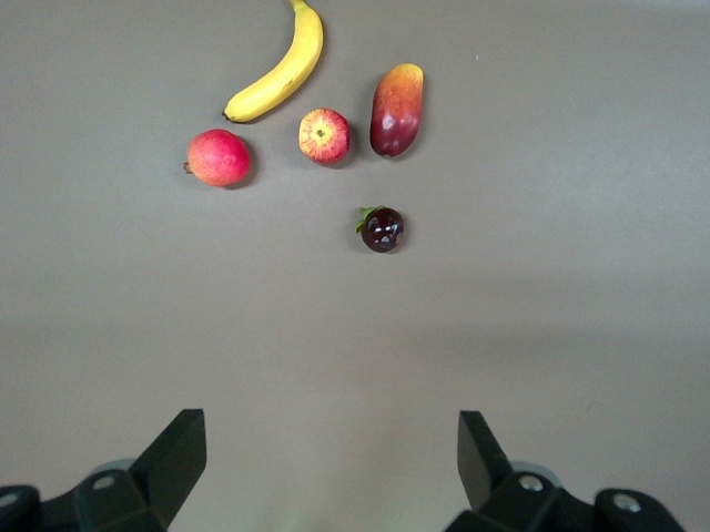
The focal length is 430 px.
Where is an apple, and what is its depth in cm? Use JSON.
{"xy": [324, 133], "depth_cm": 54.3}
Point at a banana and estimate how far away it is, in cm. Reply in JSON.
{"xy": [286, 77], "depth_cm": 56.1}
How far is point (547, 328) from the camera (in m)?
0.621
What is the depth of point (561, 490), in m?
0.104
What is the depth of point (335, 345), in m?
0.639
